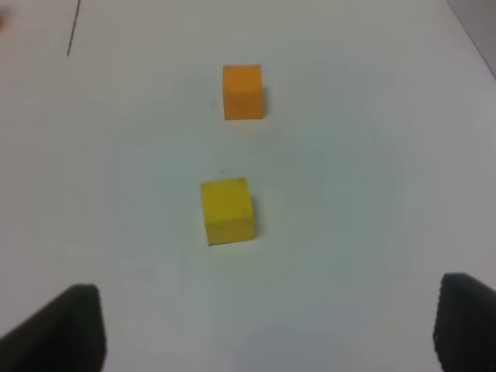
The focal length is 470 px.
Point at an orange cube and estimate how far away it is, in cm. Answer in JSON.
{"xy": [243, 85], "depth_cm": 47.2}
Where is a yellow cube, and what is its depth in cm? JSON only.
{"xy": [228, 208], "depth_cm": 38.3}
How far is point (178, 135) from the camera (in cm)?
49.0
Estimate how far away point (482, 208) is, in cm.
43.7
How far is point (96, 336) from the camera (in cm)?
11.5
